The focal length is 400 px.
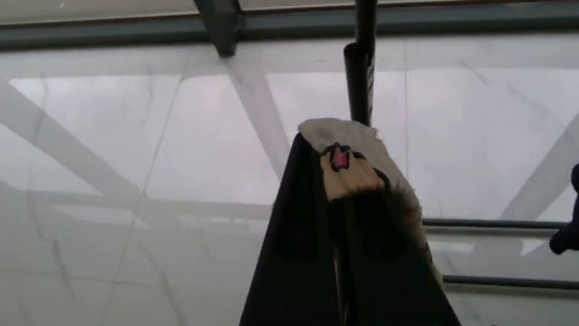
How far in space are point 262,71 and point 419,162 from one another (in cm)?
58.2

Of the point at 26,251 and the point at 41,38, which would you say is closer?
the point at 26,251

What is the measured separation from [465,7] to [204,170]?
96.7 cm

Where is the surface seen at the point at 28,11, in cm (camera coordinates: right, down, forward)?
(-99.8, -57.9, 148.4)

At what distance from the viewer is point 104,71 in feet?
4.627

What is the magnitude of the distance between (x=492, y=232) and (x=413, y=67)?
21.52 inches

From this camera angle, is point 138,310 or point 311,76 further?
point 311,76

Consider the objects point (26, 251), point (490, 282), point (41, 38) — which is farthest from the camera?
point (41, 38)

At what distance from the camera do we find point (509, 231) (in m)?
0.992

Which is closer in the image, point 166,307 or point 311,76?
point 166,307

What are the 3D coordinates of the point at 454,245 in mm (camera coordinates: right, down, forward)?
(412, 204, 999)

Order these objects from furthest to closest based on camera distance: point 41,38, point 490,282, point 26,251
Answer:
point 41,38, point 26,251, point 490,282

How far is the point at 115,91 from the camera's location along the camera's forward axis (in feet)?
4.474

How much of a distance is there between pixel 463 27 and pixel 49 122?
1413 mm

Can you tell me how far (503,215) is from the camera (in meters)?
1.011

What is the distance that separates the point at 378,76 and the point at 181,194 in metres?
0.701

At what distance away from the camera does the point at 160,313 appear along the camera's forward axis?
1.019m

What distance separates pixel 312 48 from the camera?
1.328 meters

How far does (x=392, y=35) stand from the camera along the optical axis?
4.276 ft

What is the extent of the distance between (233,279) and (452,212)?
58.8cm

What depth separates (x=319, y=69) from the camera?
50.66 inches

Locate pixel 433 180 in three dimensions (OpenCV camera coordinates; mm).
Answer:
(391, 47, 1077)

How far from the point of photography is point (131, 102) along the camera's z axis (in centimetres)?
133.2
